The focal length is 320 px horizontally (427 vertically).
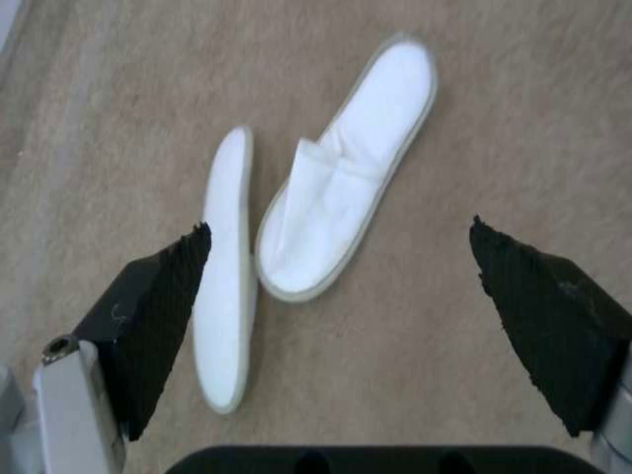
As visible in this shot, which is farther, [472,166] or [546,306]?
[472,166]

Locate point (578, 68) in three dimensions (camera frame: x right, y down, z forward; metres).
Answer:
(0.281, -0.135, 0.345)

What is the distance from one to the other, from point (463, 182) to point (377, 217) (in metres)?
0.097

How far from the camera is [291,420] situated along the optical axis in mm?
357

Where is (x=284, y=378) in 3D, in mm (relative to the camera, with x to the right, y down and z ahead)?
(-38, 124, 368)

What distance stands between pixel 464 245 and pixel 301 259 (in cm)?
17.4

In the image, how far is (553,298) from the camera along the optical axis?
0.274 ft

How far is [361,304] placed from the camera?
0.359m

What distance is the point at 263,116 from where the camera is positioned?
1.469 ft

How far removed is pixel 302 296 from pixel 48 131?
57.2cm

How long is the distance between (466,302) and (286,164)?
247 mm

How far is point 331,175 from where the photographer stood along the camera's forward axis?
360 mm

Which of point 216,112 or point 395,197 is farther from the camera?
point 216,112

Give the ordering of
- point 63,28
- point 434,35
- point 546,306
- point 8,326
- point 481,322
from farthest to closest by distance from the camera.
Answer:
point 63,28 → point 8,326 → point 434,35 → point 481,322 → point 546,306

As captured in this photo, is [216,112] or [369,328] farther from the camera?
[216,112]

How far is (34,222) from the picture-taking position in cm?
55.3

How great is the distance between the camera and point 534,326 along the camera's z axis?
0.090 m

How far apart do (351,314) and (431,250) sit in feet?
0.334

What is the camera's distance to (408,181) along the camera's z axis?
0.371 meters

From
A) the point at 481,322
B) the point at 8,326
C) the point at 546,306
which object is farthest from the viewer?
the point at 8,326

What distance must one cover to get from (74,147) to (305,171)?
0.461 metres

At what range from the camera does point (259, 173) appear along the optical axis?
0.431 m

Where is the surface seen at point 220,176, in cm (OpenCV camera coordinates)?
(-12.2, -5.5, 40.4)
